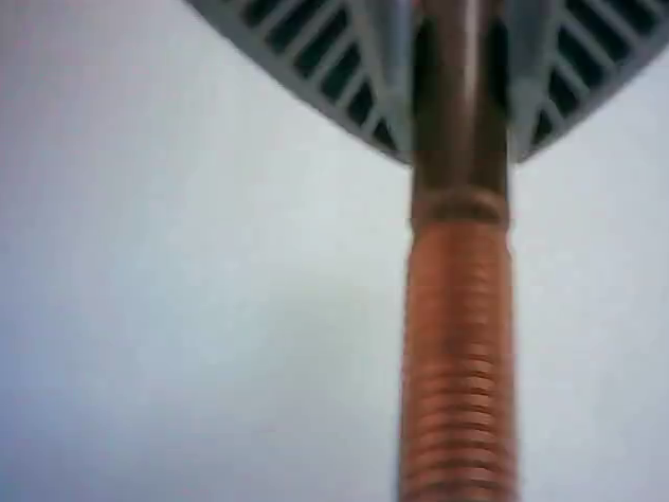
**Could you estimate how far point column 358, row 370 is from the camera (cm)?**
Point column 358, row 370 sits about 19.7 cm away.

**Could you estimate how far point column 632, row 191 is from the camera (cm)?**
Point column 632, row 191 sits about 15.4 cm away.

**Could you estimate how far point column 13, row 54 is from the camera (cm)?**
Point column 13, row 54 sits about 15.1 cm away.

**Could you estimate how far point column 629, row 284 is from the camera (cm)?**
Point column 629, row 284 sits about 16.9 cm away.

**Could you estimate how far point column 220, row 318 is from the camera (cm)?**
Point column 220, row 318 sits about 19.2 cm away.

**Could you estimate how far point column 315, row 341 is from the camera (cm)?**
Point column 315, row 341 sits about 19.3 cm away.

